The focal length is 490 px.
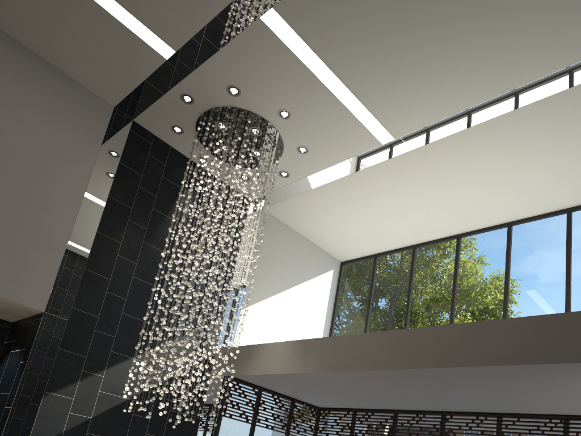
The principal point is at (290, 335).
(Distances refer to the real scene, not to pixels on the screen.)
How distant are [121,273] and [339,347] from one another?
3.20m

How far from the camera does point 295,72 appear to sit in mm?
5807

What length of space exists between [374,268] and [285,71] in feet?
15.0

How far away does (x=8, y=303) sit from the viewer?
5979 mm

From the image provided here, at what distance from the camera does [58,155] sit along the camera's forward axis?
20.9 feet

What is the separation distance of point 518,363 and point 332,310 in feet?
18.1

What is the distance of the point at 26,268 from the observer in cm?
598

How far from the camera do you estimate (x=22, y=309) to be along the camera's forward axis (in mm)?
6132

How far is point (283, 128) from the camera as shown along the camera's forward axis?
22.2ft

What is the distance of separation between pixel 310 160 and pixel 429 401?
13.0ft

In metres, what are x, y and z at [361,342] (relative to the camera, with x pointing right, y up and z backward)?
(0.91, -0.08, -6.22)

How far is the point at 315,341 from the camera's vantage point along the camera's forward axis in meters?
6.81

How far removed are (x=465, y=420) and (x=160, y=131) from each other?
20.7 feet

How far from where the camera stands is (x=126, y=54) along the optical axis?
19.7ft

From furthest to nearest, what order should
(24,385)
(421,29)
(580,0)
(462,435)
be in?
(462,435) → (24,385) → (421,29) → (580,0)

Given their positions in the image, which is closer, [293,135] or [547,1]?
[547,1]

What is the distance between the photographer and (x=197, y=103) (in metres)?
6.60

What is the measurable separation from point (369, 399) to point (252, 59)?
503 cm

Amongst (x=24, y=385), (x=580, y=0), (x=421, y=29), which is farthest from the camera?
(x=24, y=385)

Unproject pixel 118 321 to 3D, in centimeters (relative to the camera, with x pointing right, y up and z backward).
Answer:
(-238, 20, -675)

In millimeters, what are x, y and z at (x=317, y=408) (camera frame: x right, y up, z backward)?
(518, -1400, -9405)

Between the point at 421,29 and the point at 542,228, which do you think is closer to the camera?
the point at 421,29

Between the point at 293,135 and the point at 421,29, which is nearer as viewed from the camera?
the point at 421,29
